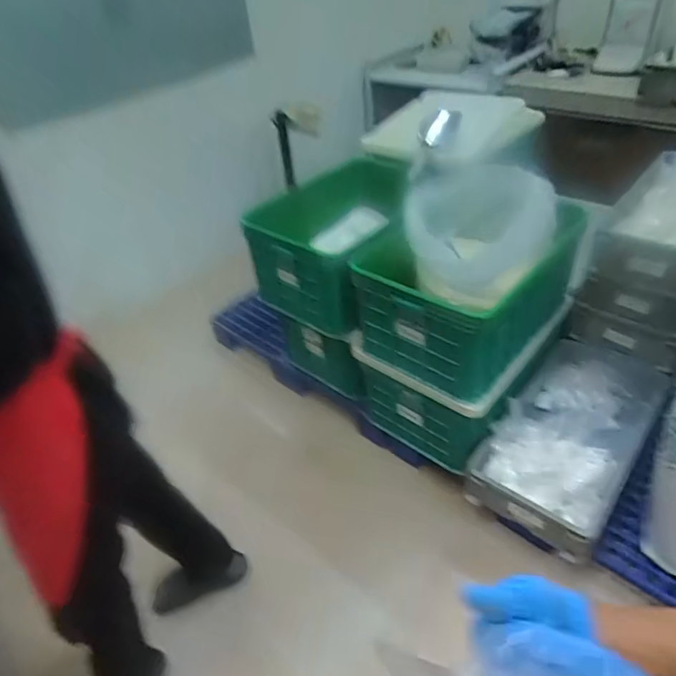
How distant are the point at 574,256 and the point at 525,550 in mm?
959

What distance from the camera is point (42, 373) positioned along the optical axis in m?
0.729

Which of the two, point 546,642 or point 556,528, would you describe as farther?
point 556,528

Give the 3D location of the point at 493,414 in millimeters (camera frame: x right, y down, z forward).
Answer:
(437, 214, 1385)

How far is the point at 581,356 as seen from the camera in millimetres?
1719

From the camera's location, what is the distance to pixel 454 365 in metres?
1.332

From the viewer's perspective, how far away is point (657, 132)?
2164mm

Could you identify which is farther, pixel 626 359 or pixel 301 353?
pixel 301 353

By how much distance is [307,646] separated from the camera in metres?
1.508

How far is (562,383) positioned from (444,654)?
0.949 meters

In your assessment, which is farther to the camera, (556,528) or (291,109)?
(291,109)

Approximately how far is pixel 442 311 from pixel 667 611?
2.778 feet

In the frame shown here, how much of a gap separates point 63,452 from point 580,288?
5.143 ft

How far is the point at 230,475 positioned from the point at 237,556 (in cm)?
64.4

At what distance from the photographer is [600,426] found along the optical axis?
4.999 ft

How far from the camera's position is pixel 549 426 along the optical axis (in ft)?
4.868

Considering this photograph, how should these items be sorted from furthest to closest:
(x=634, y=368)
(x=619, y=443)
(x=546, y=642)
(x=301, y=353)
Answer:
(x=301, y=353) → (x=634, y=368) → (x=619, y=443) → (x=546, y=642)

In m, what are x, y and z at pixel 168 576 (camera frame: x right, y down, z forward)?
(-0.476, 0.669, 1.388)

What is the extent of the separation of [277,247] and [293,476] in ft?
3.405

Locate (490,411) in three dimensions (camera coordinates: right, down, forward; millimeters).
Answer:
(421, 203, 1366)

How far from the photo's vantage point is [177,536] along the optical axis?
1.377m

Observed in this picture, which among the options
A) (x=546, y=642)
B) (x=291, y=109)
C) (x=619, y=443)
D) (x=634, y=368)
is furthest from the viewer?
(x=291, y=109)

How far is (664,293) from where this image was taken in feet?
4.853
